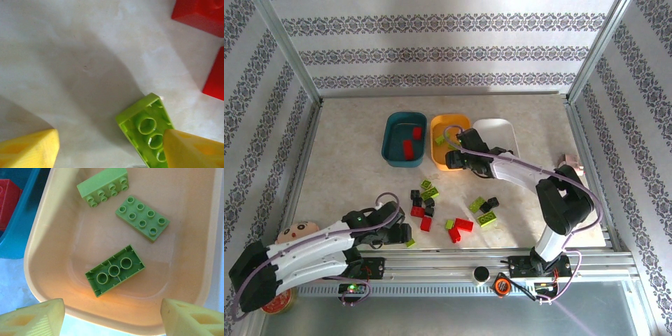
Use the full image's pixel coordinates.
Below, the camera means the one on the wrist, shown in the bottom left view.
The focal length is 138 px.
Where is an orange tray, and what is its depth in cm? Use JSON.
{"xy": [45, 255], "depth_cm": 15.2}
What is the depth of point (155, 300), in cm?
15.6
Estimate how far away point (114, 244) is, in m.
0.183
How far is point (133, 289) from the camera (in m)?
0.167
